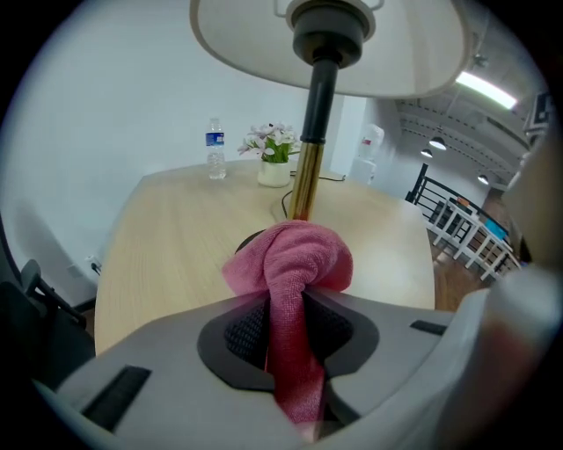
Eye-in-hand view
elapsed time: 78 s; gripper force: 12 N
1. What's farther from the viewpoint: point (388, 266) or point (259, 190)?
point (259, 190)
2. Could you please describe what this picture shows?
A gripper holds a bunched pink cloth in front of a light wooden table with a lamp, a water bottle and a potted plant with flowers on it.
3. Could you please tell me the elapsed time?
78 s
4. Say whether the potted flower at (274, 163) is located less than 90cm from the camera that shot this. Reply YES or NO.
YES
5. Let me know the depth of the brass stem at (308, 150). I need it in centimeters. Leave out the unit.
8.3
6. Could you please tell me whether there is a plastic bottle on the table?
Yes, there is a plastic bottle on the table.
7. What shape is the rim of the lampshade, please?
Round
